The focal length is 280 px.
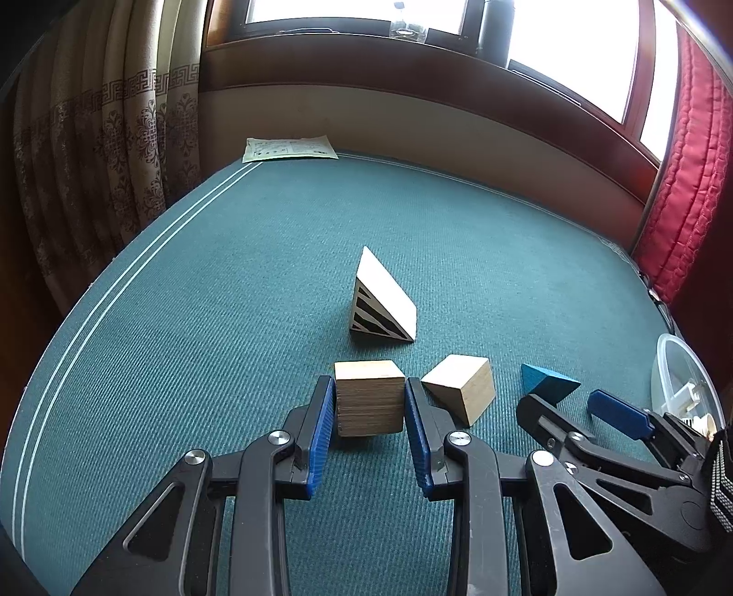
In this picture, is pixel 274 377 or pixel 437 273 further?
pixel 437 273

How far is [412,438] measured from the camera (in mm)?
93

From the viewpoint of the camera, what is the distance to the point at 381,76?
37.1 centimetres

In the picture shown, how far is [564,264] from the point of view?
286mm

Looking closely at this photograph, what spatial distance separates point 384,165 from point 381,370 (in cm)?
36.8

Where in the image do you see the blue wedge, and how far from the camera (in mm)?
[548, 384], 139 mm

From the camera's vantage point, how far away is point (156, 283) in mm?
168

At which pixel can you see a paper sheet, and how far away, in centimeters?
(288, 147), 38.2 centimeters

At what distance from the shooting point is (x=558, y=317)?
8.38 inches

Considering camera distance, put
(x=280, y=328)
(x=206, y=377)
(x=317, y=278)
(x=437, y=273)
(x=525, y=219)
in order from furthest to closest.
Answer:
1. (x=525, y=219)
2. (x=437, y=273)
3. (x=317, y=278)
4. (x=280, y=328)
5. (x=206, y=377)

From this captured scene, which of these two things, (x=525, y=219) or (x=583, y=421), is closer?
(x=583, y=421)

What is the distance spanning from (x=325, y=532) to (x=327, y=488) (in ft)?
0.069

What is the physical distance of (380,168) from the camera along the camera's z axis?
0.378 meters

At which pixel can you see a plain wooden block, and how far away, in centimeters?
(369,396), 11.5 centimeters

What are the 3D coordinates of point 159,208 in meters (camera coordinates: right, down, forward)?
(-0.440, -0.217, 0.451)

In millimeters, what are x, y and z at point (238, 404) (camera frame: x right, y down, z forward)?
(-64, 46, 126)

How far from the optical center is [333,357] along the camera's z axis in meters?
0.155

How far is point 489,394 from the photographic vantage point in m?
0.146

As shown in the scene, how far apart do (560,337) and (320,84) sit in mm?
537

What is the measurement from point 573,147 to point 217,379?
2.159ft
